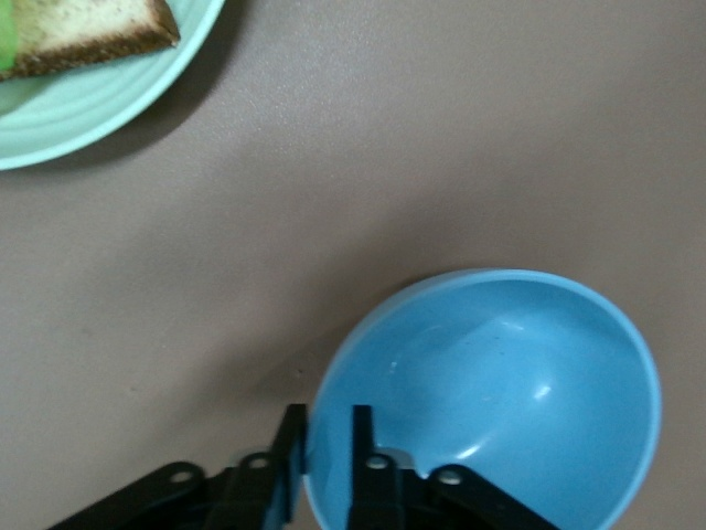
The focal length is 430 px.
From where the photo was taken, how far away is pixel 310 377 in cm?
19.6

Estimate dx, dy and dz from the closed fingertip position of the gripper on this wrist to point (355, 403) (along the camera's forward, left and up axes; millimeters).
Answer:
(12, -10, 7)

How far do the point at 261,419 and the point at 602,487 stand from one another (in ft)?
0.470

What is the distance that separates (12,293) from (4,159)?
63 mm

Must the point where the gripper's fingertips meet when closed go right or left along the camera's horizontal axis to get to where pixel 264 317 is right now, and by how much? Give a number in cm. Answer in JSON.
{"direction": "left", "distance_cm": 3.0}

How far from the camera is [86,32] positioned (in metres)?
0.137

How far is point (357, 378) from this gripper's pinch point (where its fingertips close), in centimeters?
2.3

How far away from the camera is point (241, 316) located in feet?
0.609

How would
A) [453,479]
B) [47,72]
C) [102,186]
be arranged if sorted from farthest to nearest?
[102,186] → [47,72] → [453,479]

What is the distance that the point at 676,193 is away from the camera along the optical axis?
0.195 metres

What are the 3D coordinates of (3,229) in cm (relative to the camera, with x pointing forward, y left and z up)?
(16.6, 13.8, 1.6)

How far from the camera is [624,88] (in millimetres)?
181

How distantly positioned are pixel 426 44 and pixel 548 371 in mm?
141

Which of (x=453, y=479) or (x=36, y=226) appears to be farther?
(x=36, y=226)

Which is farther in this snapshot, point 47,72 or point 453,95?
point 453,95

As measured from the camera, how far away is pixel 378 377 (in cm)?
17.9

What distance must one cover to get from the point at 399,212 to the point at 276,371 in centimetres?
9.0

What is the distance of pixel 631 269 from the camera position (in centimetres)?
20.2

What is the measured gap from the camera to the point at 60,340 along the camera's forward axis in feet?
0.589

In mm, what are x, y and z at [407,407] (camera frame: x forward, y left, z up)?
(185, -22, -60)

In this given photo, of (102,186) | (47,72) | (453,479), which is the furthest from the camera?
(102,186)

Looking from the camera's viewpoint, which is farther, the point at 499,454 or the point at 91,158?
the point at 499,454

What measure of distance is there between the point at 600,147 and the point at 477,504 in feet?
0.525

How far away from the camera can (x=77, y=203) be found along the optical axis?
6.58 inches

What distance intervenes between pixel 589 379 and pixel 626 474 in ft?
0.115

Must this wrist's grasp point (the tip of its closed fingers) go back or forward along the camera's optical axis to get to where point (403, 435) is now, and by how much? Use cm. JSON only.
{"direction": "forward", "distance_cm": 2.4}

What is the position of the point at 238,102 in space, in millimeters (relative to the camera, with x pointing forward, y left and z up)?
(165, 46, 65)
